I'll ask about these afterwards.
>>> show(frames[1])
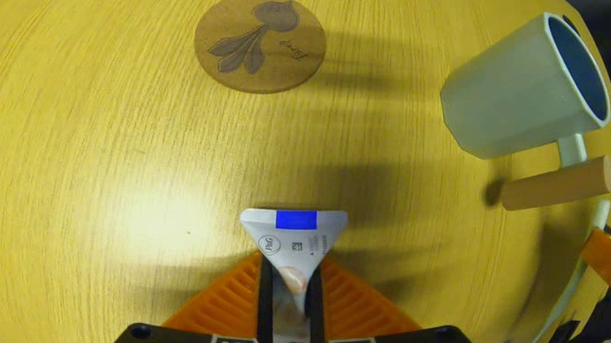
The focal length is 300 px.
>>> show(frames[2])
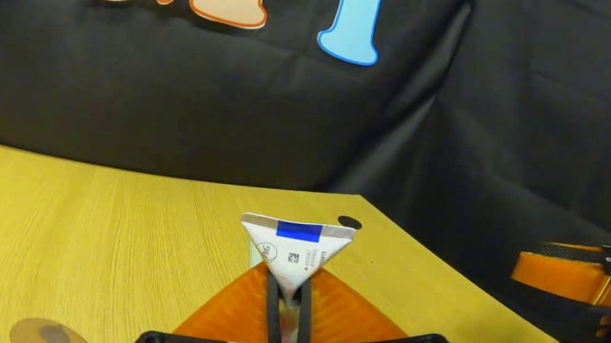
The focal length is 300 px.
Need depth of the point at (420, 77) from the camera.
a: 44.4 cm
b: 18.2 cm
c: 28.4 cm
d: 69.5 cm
d
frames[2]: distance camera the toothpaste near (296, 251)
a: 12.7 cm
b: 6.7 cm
a
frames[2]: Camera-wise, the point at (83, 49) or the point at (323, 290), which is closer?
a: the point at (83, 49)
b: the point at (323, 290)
b
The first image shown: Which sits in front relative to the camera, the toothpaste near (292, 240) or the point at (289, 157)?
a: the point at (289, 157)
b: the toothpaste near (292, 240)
b
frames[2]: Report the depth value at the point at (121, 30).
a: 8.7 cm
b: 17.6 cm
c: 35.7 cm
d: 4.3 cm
c
